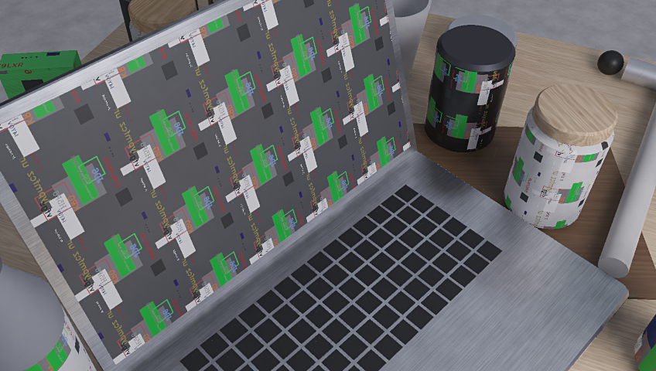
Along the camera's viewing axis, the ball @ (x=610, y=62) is 74.2 cm out.
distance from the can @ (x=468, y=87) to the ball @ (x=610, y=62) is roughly 24.5 cm
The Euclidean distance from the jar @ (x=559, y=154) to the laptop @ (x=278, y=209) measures 23.6 cm.
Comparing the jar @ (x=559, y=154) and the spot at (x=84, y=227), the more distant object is the jar @ (x=559, y=154).
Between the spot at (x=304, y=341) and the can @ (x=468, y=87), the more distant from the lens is the can @ (x=468, y=87).
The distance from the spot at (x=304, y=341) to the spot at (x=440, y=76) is 28.2 cm.
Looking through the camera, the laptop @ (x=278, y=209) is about 54.5 cm away.
